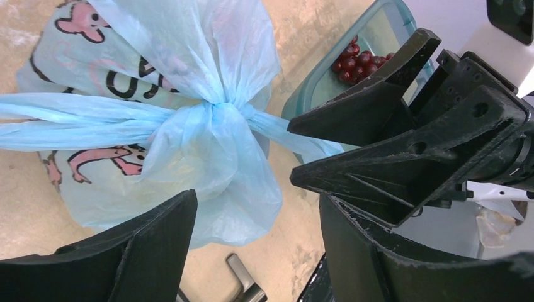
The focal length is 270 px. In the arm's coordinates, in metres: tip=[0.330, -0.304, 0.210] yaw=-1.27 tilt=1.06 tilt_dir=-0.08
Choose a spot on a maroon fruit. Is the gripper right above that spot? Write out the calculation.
Maroon fruit: pixel (349, 62)
Spot straight below the gripper: (205, 192)
Offset right in the picture: about 0.272 m
Offset up in the picture: about 0.208 m
Picture right, in the arm's axes = (cos(yaw), sin(yaw)) = (cos(-1.27), sin(-1.27)) = (0.296, -0.955)
Picture up, in the arm's axes = (-sin(yaw), cos(yaw)) = (0.955, 0.296)
Move = offset right * picture right + offset up * picture up = 0.272 * (0.296, -0.955) + 0.208 * (0.955, 0.296) = (0.279, -0.198) m
New position = tip + move = (0.330, -0.304) + (0.279, -0.198) = (0.609, -0.502) m
Length of the move = sqrt(0.279^2 + (-0.198)^2) = 0.342 m
Lined up (within 0.02 m)? 0.342 >= 0.02, so no
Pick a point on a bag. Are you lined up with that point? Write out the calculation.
Bag: pixel (154, 70)
Spot straight below the gripper: (205, 192)
Offset right in the picture: about -0.042 m
Offset up in the picture: about 0.087 m
Picture right, in the arm's axes = (cos(yaw), sin(yaw)) = (cos(-1.27), sin(-1.27)) = (0.296, -0.955)
Picture up, in the arm's axes = (-sin(yaw), cos(yaw)) = (0.955, 0.296)
Move = offset right * picture right + offset up * picture up = -0.042 * (0.296, -0.955) + 0.087 * (0.955, 0.296) = (0.071, 0.066) m
New position = tip + move = (0.330, -0.304) + (0.071, 0.066) = (0.401, -0.238) m
Length of the move = sqrt(0.071^2 + 0.066^2) = 0.097 m
Lined up (within 0.02 m)? 0.097 >= 0.02, so no
